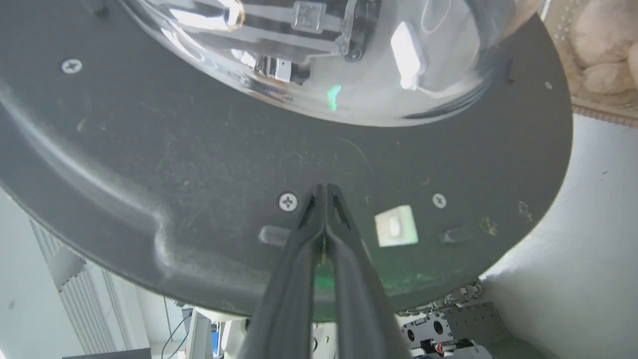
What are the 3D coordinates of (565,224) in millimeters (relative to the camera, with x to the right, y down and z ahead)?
(437, 86, 415)

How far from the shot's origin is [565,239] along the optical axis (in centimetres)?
41.5

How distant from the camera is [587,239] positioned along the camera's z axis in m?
0.383

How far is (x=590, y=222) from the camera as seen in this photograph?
0.380 m

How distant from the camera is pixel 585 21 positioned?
294 millimetres

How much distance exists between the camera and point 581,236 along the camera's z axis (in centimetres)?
39.2

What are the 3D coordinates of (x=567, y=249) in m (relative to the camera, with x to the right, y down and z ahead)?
(0.440, 0.129, 0.412)

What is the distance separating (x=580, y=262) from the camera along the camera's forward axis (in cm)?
39.3

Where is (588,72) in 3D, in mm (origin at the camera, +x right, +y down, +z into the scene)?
(370, -142, 315)

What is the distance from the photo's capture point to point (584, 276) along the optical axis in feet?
1.274

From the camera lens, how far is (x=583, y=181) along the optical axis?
15.37 inches

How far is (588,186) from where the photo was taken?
0.383 m
